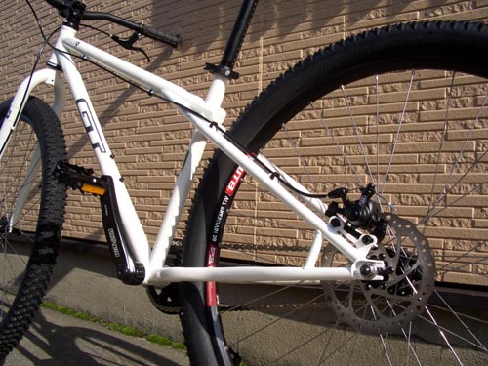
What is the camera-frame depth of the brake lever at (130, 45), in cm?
147.4
